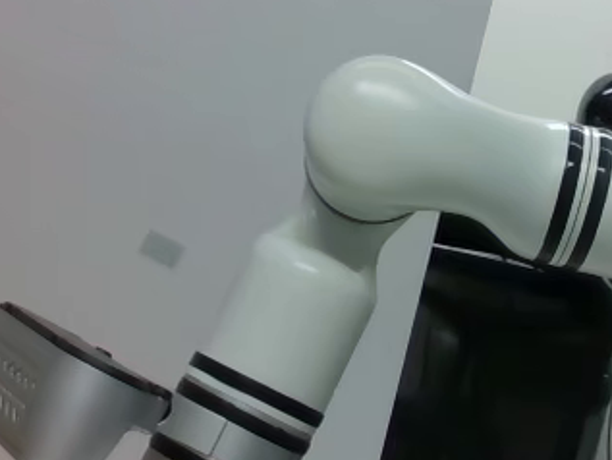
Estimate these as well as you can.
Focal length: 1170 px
Point (599, 87) is it farther from camera than point (105, 109)?
yes
Point (531, 271) is it farther from camera than point (230, 397)?
yes
Point (539, 372) is it farther from camera than point (560, 33)?
no
How far is point (508, 391) from me, looking through this camera? Give it in feet.
6.2 feet
How far would I have to move to get from point (105, 109) to point (599, 87) in a straight line? Give it in feet.
4.9 feet
How far do you reckon point (539, 372) is from point (230, 397)? Give it in feet.
4.8 feet
